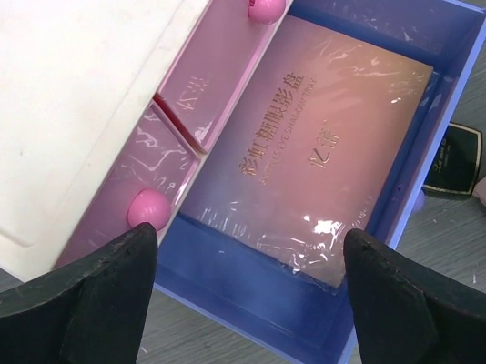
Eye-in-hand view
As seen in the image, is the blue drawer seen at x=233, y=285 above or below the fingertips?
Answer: Below.
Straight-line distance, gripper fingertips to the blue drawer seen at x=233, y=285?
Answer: About 13.2 cm.
